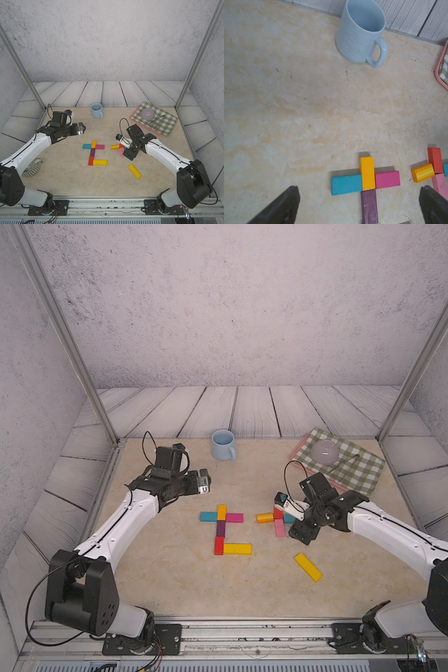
(1) What's the sideways correction so the jaws line up with the pink tray at pixel x=438, y=77? Roughly is fine.
Solution: 27 centimeters to the right
(2) Along the approach axis only, how far from the fingertips to the pink tray at pixel x=438, y=77? Roughly is fine.
Solution: 35 centimeters
(3) How far do you have to raise or lower the gripper, in its own frame, to point straight at the pink tray at pixel x=438, y=77? Roughly is fine.
Solution: 1 centimeter up
